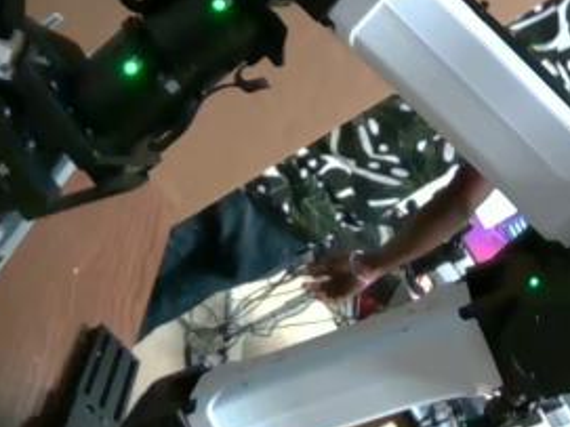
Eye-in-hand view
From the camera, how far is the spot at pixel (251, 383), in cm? 43.5
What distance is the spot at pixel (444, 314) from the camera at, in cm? 39.6
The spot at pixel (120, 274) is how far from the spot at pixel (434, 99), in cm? 51.7
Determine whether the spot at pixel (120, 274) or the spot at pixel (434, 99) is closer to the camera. spot at pixel (434, 99)
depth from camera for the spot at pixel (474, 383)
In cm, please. 39.4
